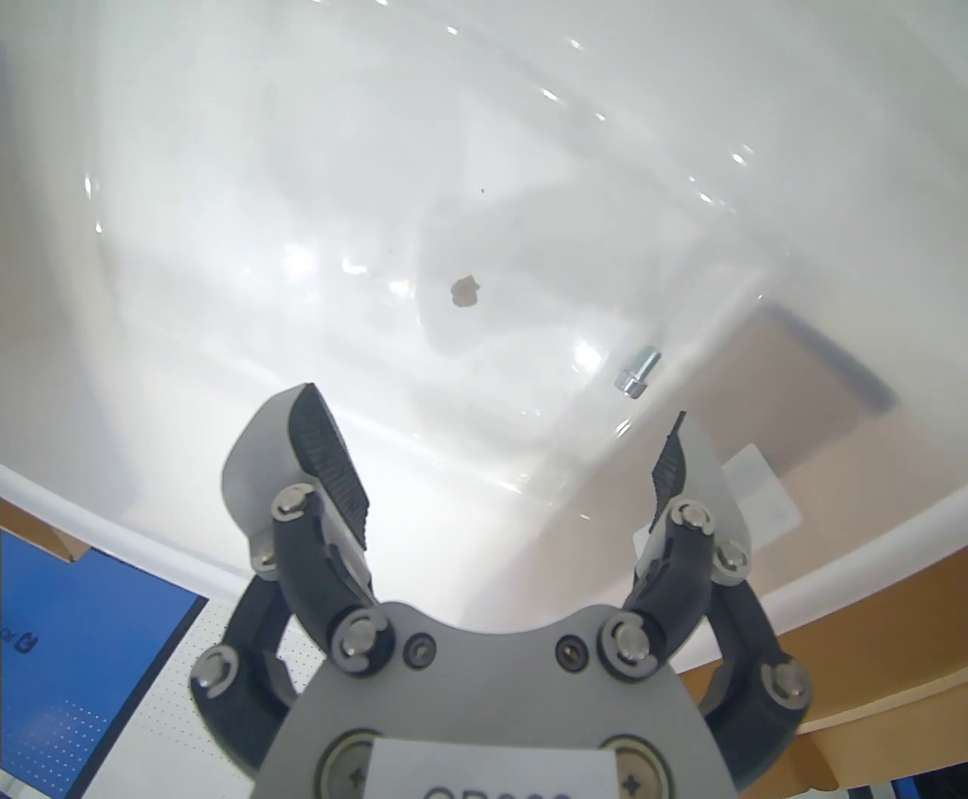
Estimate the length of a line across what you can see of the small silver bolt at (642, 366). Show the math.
Real size ≈ 2.4 cm
Opposite edges: (623, 394), (655, 349)
Apparent size = √((655 − 623)² + (394 − 349)²) = 55 px
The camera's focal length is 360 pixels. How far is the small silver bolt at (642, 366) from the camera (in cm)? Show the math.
Depth = focal length × real size / apparent size = 360 × 2.4 / 55 = 15.7 cm
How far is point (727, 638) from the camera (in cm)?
7.6
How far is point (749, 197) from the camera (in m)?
0.116
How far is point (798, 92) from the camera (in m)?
0.098
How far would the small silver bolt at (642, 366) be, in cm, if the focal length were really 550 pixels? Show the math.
Depth = focal length × real size / apparent size = 550 × 2.4 / 55 = 24.0 cm
